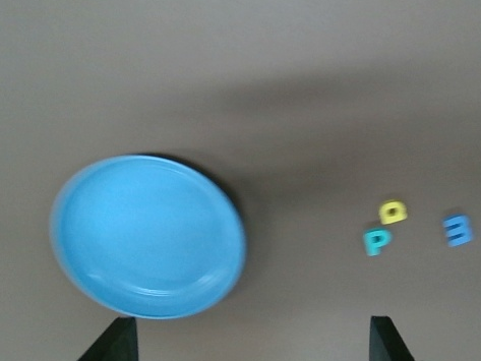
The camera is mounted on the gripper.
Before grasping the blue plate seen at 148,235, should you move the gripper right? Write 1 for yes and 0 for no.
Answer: 0
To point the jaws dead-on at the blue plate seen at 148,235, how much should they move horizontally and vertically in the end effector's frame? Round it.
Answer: Left: 13 centimeters; down: 3 centimeters.
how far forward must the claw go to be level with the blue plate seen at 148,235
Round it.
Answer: About 27 centimeters.
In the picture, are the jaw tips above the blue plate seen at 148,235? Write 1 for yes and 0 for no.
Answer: 0.
